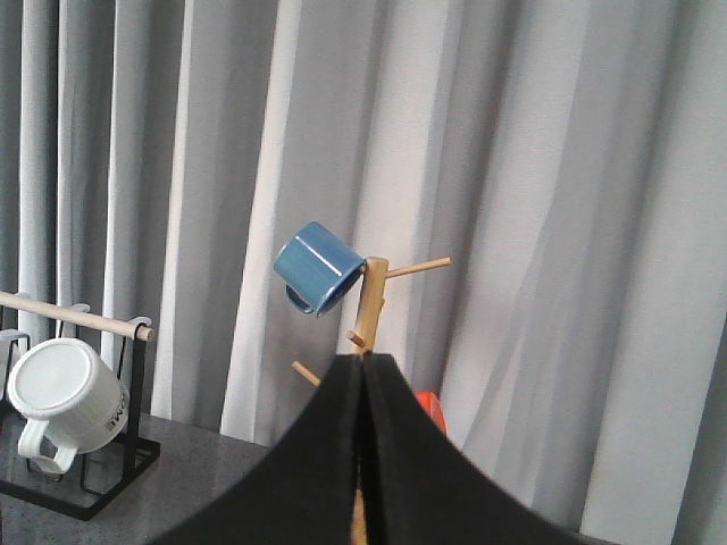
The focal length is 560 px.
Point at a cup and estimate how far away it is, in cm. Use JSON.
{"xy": [72, 400], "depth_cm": 50.2}
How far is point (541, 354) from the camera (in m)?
0.617
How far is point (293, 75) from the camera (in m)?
0.615
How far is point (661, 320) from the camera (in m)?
0.575
